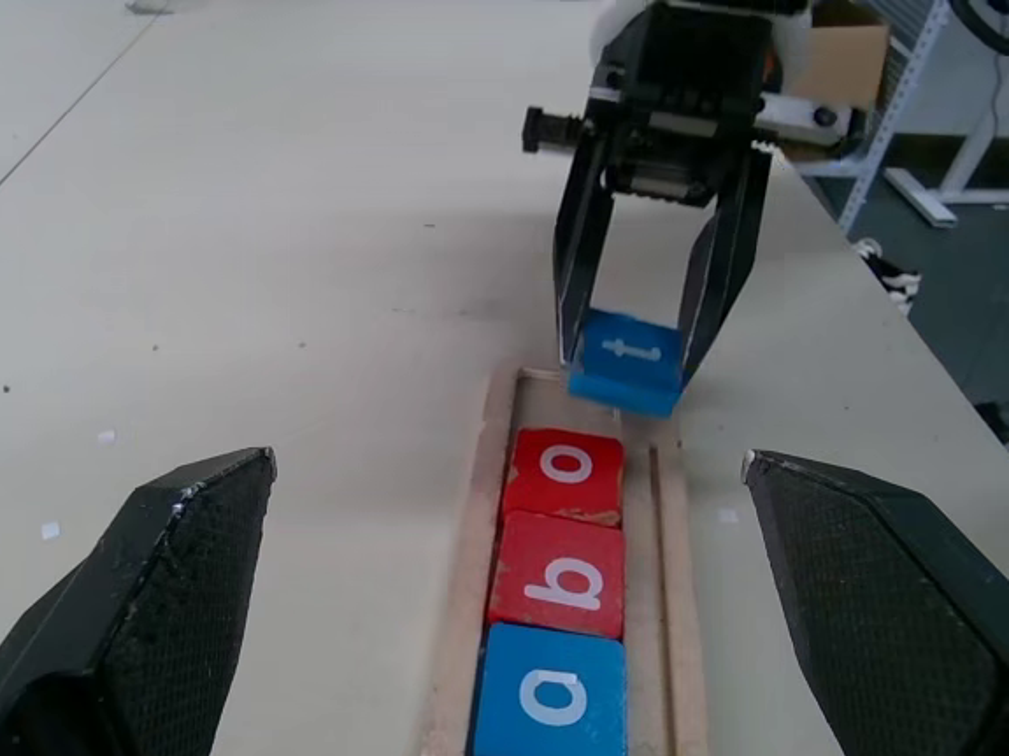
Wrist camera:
Input: Width of the red block at <558, 570> greater than 0.7 inches?
Output: yes
Input: Compute the depth of the red block at <558, 570> in camera coordinates.
Output: 6.5 inches
